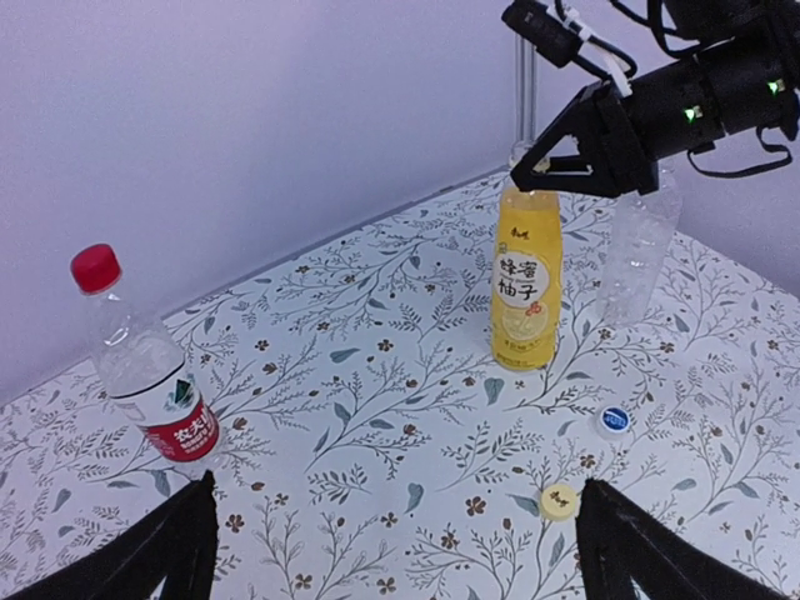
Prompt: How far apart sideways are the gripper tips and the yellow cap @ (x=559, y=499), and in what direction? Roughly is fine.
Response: right: 13 cm

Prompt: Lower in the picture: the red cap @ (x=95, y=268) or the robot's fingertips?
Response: the robot's fingertips

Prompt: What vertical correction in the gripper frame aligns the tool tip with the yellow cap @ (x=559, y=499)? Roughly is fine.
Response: down: 18 cm

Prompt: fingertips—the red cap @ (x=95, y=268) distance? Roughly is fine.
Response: 23 cm

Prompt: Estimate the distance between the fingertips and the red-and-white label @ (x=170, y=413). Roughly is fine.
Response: 26 cm

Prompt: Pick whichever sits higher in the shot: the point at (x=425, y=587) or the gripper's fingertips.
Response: the gripper's fingertips

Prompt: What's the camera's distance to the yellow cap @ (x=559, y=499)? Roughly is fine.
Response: 29 cm

